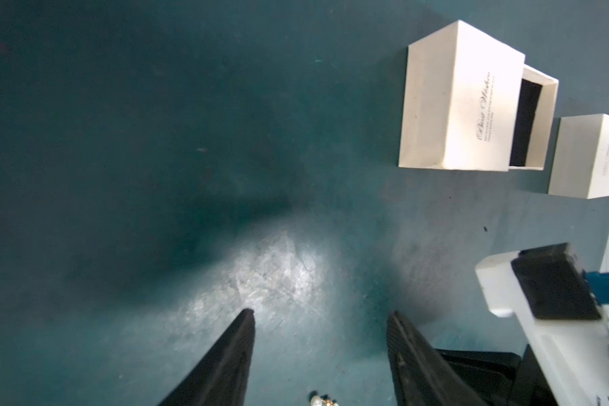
The box located at (463, 71) lies at roughly 0.134 m from the camera.
The in-plane displacement between the gripper axis and the box located at (463, 71) amounts to 0.083 m to the right and 0.089 m up.
